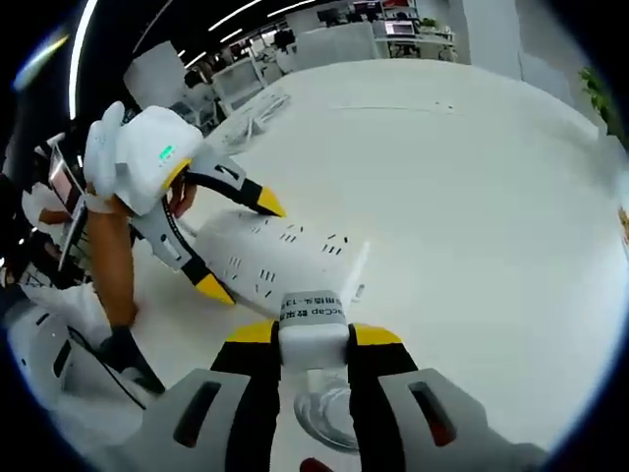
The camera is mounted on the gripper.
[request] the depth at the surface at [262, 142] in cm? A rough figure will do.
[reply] Looks like 39 cm.
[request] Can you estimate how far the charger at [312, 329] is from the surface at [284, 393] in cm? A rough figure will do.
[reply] Approximately 10 cm.
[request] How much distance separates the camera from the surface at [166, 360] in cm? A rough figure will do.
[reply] Somewhere near 18 cm.
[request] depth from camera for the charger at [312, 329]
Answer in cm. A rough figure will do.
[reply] Roughly 9 cm from the viewpoint.
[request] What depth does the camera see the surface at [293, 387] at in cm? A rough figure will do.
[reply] Its depth is about 14 cm.
